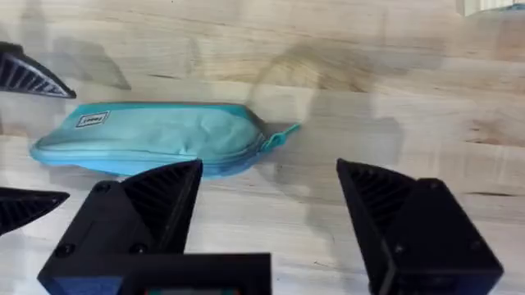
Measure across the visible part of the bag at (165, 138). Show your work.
True size ≈ 25.1 cm
Endpoints: (45, 135), (284, 142)
Size in pixels = √((284 - 45)² + (142 - 135)²) = 239 px
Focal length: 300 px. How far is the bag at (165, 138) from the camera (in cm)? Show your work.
Distance from the camera = focal length · true size / size in pixels = 300 · 25.1 / 239 = 31.5 cm
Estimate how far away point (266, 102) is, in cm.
34.9
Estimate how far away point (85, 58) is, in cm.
35.7
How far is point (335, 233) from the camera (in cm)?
37.1
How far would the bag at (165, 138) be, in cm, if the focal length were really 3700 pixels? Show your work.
Distance from the camera = focal length · true size / size in pixels = 3700 · 25.1 / 239 = 388.6 cm
